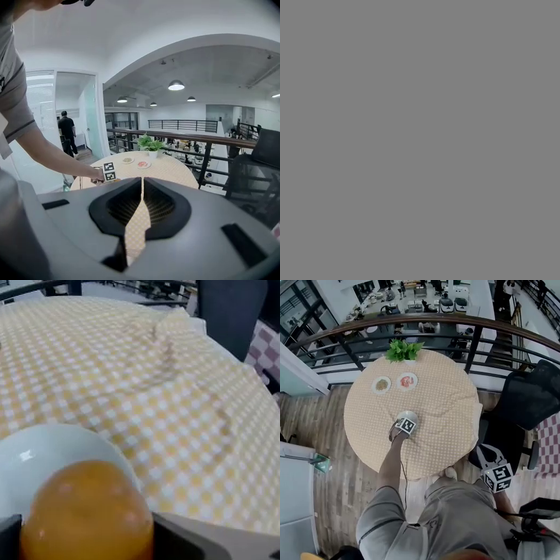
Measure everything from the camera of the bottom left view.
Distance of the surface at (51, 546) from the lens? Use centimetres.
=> Approx. 5 centimetres.
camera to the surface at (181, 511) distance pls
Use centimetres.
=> Approx. 14 centimetres.
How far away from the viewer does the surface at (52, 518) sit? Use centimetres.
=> Approx. 6 centimetres.
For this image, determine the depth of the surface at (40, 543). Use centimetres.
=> Approx. 5 centimetres.
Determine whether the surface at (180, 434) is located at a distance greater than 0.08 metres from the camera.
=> Yes.
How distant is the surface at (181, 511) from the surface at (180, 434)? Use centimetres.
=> Approx. 8 centimetres.
